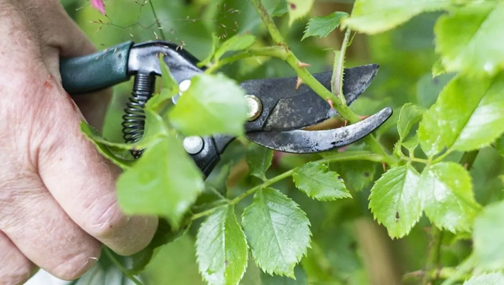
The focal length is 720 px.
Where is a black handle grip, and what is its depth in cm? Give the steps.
Pixel: (95, 69)
Edges: (62, 81), (128, 58)
Apparent size = √((128 - 62)² + (81 - 58)²) = 70 px
Physical size ≈ 3.4 cm
Depth = focal length × physical size / apparent size = 720 × 3.4 / 70 = 35.0 cm
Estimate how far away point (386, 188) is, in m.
0.290
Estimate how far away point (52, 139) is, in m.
0.325
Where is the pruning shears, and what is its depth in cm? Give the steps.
Pixel: (261, 101)
Edges: (60, 68), (377, 126)
Apparent size = √((377 - 60)² + (126 - 68)²) = 322 px
Physical size ≈ 15.1 cm
Depth = focal length × physical size / apparent size = 720 × 15.1 / 322 = 33.8 cm
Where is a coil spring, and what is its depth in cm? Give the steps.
Pixel: (137, 110)
Edges: (133, 157), (144, 74)
Apparent size = √((144 - 133)² + (157 - 74)²) = 84 px
Physical size ≈ 4.0 cm
Depth = focal length × physical size / apparent size = 720 × 4.0 / 84 = 34.3 cm
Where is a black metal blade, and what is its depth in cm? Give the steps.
Pixel: (319, 136)
Edges: (248, 138), (390, 116)
Apparent size = √((390 - 248)² + (138 - 116)²) = 144 px
Physical size ≈ 6.5 cm
Depth = focal length × physical size / apparent size = 720 × 6.5 / 144 = 32.5 cm
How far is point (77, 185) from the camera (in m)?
0.325
